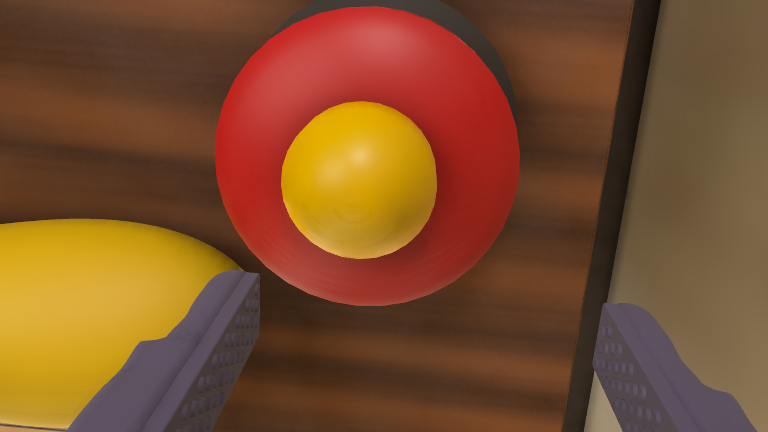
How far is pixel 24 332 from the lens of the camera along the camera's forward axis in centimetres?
25.3

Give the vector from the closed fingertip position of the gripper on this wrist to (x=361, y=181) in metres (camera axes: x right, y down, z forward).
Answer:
(-0.016, -0.034, 0.011)

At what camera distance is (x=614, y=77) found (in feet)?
0.956

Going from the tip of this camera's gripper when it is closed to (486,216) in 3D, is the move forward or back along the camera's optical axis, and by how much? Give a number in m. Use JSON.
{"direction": "forward", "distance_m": 0.045}

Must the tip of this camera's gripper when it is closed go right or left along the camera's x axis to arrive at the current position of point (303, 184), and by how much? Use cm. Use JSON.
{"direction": "left", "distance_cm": 3.2}

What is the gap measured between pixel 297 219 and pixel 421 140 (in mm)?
41

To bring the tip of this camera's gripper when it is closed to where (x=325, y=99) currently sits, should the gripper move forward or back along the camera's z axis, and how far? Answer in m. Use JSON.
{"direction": "forward", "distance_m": 0.034}

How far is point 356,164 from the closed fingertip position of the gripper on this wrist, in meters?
0.044

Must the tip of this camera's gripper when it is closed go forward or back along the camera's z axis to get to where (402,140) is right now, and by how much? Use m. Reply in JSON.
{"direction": "forward", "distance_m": 0.019}

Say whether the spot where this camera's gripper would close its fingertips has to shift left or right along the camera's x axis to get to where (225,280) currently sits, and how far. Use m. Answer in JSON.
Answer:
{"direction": "left", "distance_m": 0.046}

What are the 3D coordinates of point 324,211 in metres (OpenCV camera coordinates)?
(-0.016, -0.001, 0.182)

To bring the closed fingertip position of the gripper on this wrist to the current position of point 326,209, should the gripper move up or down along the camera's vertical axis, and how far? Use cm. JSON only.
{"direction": "up", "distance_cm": 2.6}

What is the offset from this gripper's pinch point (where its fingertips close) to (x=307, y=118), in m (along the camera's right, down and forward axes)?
(-0.033, -0.053, 0.036)

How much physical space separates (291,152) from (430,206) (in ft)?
0.136

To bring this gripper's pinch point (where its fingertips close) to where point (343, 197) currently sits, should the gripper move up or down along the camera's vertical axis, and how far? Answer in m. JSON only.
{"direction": "up", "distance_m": 0.030}

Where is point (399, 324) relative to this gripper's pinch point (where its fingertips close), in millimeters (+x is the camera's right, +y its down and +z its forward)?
(-3, 27, 164)

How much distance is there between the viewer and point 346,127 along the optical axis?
0.184 metres

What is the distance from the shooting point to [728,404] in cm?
12.1

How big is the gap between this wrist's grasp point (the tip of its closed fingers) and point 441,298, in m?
0.161

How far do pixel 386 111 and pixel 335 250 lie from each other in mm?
42
